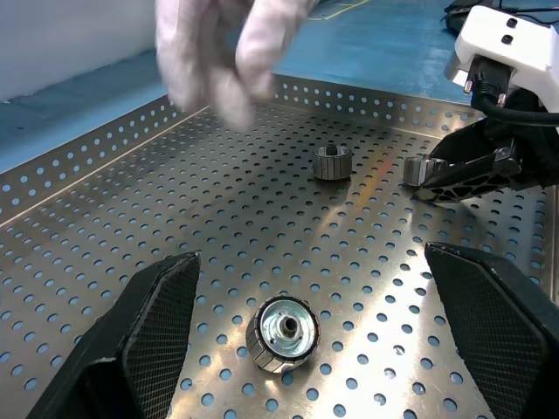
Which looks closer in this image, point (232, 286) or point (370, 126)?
point (232, 286)

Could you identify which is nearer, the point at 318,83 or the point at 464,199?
the point at 464,199

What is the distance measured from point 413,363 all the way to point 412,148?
22.9 centimetres

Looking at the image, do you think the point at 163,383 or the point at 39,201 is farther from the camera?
the point at 39,201

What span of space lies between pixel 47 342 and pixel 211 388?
11.5 centimetres

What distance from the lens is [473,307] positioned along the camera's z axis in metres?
0.080

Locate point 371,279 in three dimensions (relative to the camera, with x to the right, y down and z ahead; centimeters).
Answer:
(6.3, 4.6, 23.0)

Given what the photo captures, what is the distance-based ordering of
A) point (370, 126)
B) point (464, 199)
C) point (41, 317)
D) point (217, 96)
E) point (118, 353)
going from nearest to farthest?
point (118, 353) → point (217, 96) → point (41, 317) → point (464, 199) → point (370, 126)

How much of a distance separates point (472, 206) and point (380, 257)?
100 millimetres

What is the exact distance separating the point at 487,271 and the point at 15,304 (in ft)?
0.941

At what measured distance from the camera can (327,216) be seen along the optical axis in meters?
0.280

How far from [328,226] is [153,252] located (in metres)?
0.140

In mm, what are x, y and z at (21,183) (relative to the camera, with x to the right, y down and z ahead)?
(-235, -26, 309)

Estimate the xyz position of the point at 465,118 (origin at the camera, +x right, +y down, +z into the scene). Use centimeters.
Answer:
(18.6, -9.4, 33.7)

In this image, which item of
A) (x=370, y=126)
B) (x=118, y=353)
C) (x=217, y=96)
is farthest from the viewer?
(x=370, y=126)

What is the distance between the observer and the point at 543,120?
15.4 centimetres

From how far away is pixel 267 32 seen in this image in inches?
6.39

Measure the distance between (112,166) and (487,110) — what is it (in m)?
0.345

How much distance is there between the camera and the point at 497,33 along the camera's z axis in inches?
7.20

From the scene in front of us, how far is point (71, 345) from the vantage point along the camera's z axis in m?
0.211

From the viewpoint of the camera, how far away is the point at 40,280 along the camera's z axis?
0.824 ft

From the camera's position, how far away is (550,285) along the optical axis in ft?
0.705

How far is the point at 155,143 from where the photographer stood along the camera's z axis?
0.397 m
